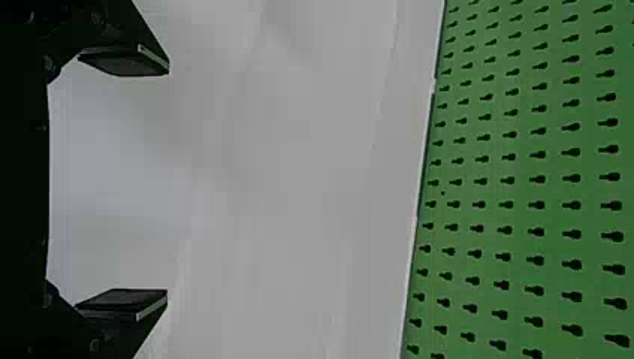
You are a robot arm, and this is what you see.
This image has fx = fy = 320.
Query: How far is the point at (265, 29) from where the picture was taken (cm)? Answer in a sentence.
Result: The depth is 43.6 cm.
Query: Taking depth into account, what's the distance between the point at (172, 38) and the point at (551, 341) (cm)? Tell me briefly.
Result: ~69.5 cm
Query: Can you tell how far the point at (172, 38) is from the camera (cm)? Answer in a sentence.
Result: It's 34.1 cm away.
